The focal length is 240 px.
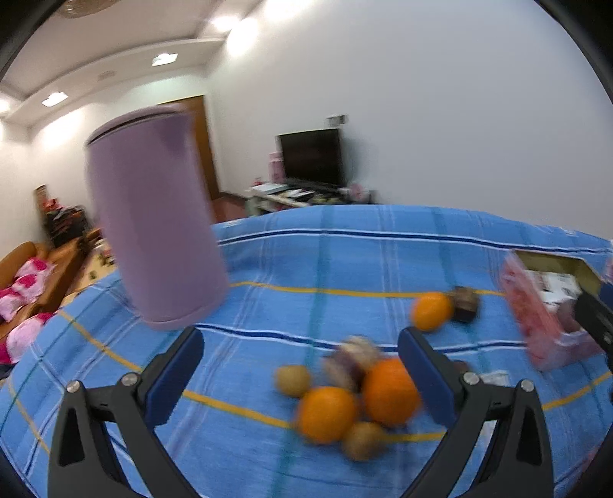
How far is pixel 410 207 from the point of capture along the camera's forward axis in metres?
0.300

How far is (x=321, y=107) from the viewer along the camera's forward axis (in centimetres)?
161.4

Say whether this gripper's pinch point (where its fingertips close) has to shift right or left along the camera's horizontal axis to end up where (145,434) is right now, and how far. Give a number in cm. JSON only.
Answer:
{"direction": "left", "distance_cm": 4.0}

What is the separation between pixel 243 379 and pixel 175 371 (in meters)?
0.106

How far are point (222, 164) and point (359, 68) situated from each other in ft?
10.480

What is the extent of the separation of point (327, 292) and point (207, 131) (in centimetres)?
443.2

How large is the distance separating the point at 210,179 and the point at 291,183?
8.403 ft

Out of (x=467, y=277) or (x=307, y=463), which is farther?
(x=467, y=277)

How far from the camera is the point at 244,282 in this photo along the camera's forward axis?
0.969ft

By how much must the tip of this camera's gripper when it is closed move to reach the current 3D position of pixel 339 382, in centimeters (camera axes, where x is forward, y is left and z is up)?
(1.0, -2.6, -4.6)

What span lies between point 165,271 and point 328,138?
1.640 meters

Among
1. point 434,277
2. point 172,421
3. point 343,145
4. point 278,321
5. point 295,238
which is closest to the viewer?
point 172,421

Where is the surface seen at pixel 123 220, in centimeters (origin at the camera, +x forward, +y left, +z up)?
(17.4, 16.7, 4.0)

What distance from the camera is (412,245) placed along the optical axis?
0.890 feet

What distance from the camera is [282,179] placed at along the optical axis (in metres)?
2.211

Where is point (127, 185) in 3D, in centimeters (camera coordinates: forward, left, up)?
(16.1, 15.7, 7.0)

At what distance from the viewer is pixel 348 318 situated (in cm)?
22.2

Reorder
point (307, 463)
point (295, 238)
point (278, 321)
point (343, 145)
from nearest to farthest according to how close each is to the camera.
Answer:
point (307, 463) < point (278, 321) < point (295, 238) < point (343, 145)

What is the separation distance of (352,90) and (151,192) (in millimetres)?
1705

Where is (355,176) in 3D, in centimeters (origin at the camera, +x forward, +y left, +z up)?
(166.0, -41.9, 65.2)

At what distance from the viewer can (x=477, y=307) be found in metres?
0.181

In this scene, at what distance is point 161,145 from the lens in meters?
0.166

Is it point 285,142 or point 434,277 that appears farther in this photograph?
point 285,142

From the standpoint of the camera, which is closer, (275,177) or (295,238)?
(295,238)

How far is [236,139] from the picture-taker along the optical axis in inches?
117.03

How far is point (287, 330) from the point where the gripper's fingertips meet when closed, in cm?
9.0

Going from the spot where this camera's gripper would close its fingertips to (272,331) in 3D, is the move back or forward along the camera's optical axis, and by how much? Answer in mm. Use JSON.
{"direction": "forward", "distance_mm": 84}
